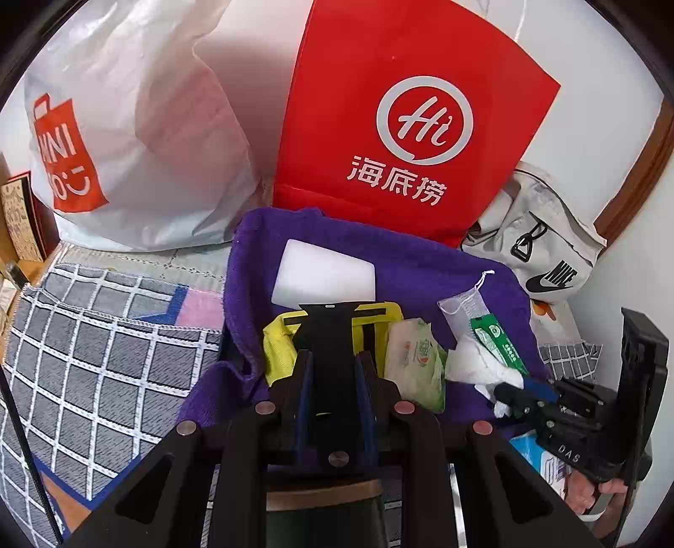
The distance separating the surface at x=369, y=194 and the surface at x=269, y=76 is roughly 182 mm.
The surface at x=483, y=319 has a depth from the camera of 268 mm.
In this photo, of the surface at x=390, y=506 and the surface at x=269, y=76, the more distant one is the surface at x=269, y=76.
In the real scene, the surface at x=499, y=187 and the surface at x=527, y=312 are separated by 164 mm, point to point.
The surface at x=426, y=403 sits 153 mm from the camera.
A string stretched from the surface at x=426, y=403 to the surface at x=483, y=319 would measure 169 mm.
The z-distance from the camera to the surface at x=369, y=194 is 237 mm.
In this photo, of the surface at x=527, y=312 and the surface at x=499, y=187, the more distant one is the surface at x=527, y=312.
